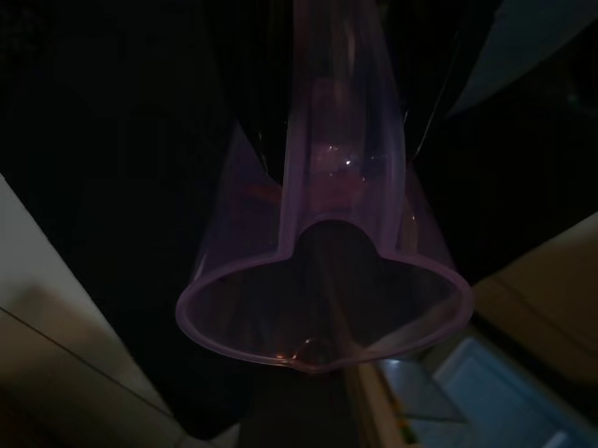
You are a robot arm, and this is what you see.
distance the point at (386,199) and the point at (35,50)
I need it in millimeters. Tell me briefly.
Answer:
Just about 725 millimetres.
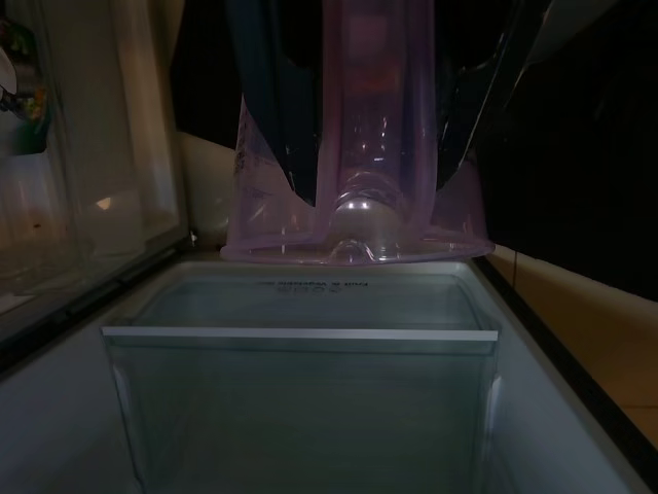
distance the point at (515,376) and the point at (181,138)
I need it in millimeters. Tell me briefly.
Answer:
Just about 600 millimetres.
